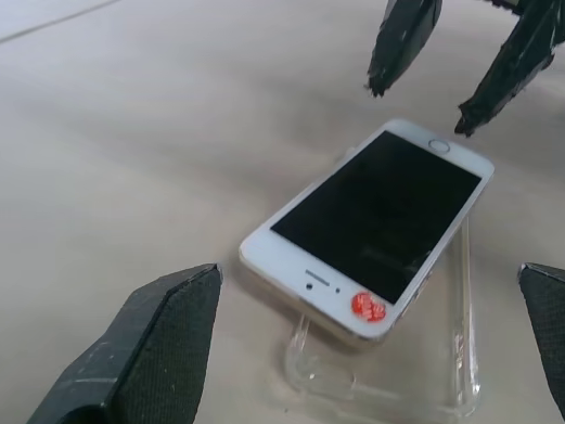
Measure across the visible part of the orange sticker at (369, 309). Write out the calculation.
Physical size ≈ 1.2 cm
Edges: (353, 297), (382, 319)
Size in pixels = √((382 − 353)² + (319 − 297)²) = 36 px
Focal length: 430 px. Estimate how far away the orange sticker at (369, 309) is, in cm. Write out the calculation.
Distance from the camera = focal length × physical size ÷ size in pixels = 430 × 1.2 ÷ 36 = 14.3 cm
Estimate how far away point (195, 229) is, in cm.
16.0
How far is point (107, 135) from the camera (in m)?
0.18
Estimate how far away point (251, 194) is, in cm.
17.7
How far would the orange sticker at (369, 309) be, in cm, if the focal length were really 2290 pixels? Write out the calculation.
Distance from the camera = focal length × physical size ÷ size in pixels = 2290 × 1.2 ÷ 36 = 76.3 cm
